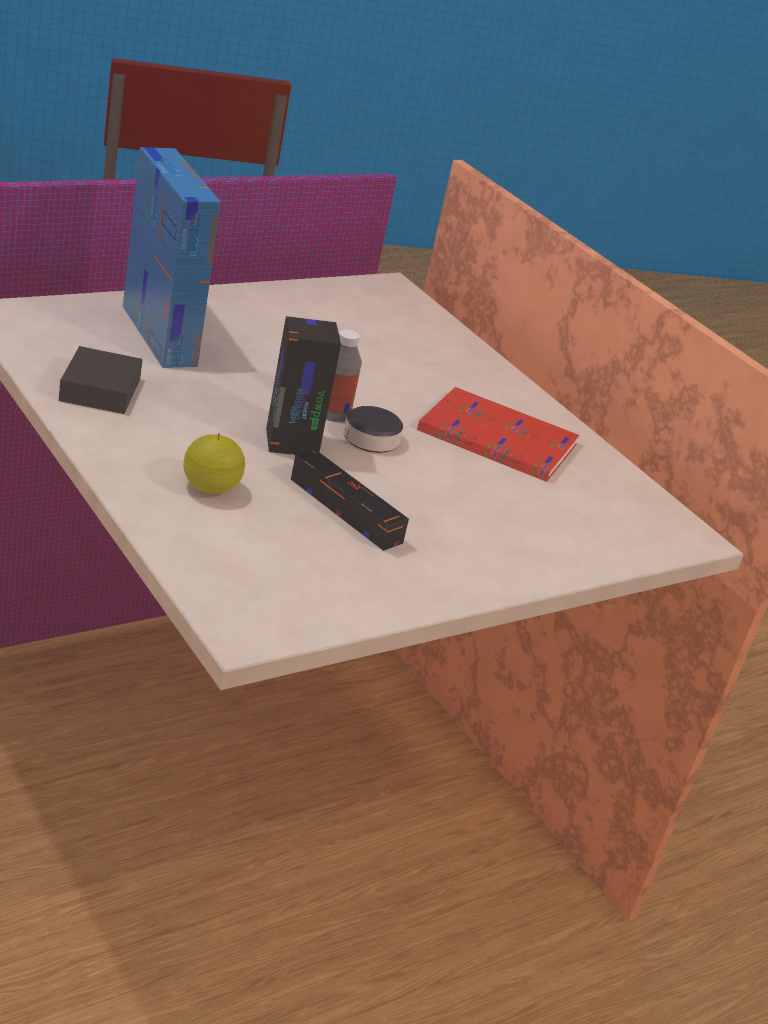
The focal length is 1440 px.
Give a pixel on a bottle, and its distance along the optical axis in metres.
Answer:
(345, 377), 2.129 metres

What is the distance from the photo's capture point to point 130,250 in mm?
2293

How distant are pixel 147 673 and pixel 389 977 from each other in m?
0.82

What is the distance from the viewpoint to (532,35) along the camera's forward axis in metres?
4.66

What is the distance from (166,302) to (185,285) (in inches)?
1.75

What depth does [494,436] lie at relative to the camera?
2192mm

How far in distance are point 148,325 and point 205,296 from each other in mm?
131

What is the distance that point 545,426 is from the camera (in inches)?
88.71

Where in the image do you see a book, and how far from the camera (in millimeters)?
[499, 433], 2204 millimeters

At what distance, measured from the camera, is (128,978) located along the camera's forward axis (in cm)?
222.4

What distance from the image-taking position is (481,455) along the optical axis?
7.114 ft

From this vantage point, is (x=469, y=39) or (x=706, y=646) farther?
(x=469, y=39)

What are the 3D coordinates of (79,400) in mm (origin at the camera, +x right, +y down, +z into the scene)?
(-434, -159, 2057)

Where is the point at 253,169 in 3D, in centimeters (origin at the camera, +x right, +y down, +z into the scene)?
(-42.6, -111.8, 470.8)

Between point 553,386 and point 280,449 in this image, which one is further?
point 553,386

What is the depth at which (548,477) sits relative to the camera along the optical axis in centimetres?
215.2

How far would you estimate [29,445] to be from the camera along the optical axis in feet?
8.47

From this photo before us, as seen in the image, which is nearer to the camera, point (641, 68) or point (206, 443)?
point (206, 443)

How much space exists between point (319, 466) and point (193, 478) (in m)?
0.18
